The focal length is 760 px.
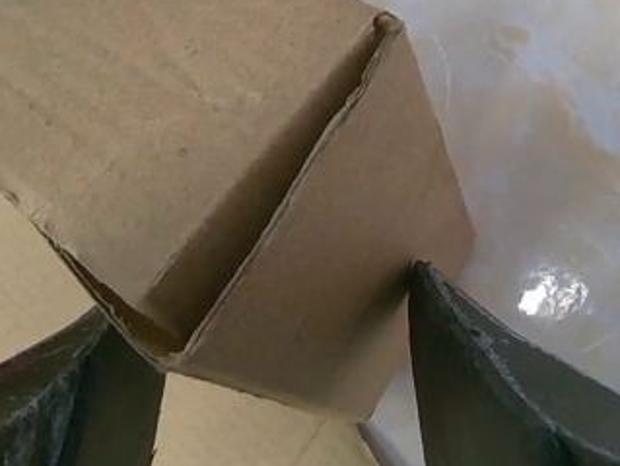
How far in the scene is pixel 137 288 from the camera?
0.089 meters

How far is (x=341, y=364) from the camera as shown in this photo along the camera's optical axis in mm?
138

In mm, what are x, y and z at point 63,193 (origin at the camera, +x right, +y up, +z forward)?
(-32, 5, 98)

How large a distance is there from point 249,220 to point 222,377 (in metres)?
0.022

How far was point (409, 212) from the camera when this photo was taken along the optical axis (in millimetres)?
130

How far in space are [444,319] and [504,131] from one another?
7.7 centimetres

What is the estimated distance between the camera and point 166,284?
0.295ft

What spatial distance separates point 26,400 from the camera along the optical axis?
0.084m

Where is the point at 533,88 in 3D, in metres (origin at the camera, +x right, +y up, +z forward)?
(0.053, 0.034, 0.178)

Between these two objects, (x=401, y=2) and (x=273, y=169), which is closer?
(x=273, y=169)

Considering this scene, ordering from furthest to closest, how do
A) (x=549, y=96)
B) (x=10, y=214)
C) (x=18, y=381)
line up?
(x=10, y=214), (x=549, y=96), (x=18, y=381)

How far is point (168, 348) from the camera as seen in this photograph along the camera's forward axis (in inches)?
3.71

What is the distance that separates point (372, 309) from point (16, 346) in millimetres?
131

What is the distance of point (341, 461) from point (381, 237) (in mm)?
78

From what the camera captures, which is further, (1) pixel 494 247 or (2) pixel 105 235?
(1) pixel 494 247

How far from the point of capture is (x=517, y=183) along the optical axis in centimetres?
17.6

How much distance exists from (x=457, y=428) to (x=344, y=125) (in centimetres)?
4.4

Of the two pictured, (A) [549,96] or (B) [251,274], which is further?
(A) [549,96]

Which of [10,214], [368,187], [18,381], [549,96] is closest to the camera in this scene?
[18,381]

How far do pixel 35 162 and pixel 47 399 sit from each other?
3.3 cm

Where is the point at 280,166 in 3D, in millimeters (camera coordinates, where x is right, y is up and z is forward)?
(-4, 8, 94)

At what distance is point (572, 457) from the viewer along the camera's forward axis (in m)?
0.067

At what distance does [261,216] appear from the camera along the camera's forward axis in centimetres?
9.5
